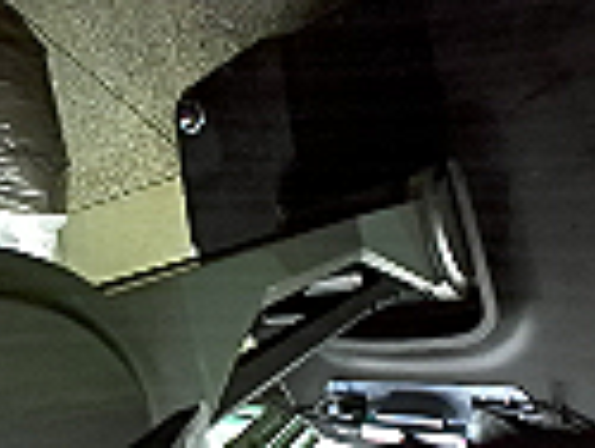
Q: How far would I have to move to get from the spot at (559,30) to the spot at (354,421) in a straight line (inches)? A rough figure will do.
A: 18 inches
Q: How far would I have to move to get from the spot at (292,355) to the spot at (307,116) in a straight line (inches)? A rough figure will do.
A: 14 inches
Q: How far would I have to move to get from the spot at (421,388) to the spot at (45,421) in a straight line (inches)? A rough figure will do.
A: 17 inches
